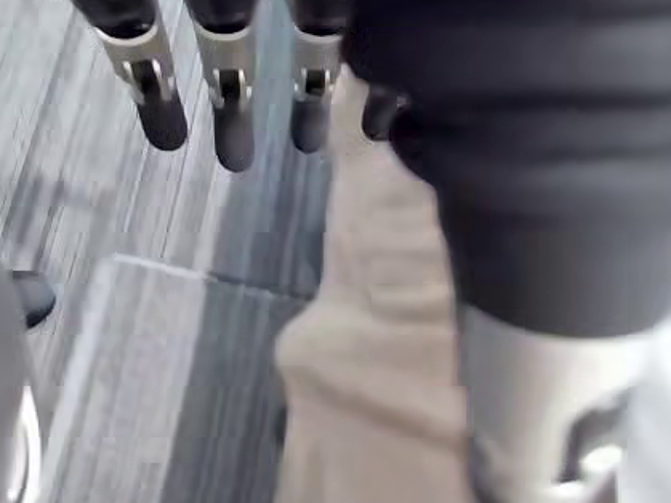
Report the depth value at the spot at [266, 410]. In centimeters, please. 65.8 cm
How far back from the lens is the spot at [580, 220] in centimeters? 5.7 cm
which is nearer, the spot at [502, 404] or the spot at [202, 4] the spot at [502, 404]
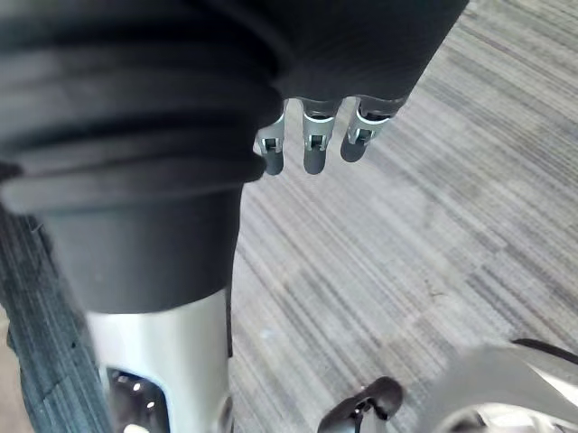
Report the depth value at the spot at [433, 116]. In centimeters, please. 54.1 cm
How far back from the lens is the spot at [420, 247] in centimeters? 52.2 cm
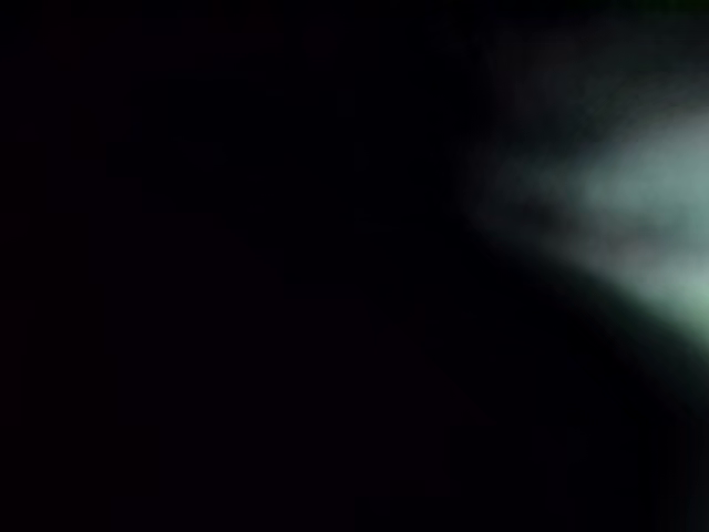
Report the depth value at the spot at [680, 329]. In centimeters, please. 5.2 cm
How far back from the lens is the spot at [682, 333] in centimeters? 5.2 cm
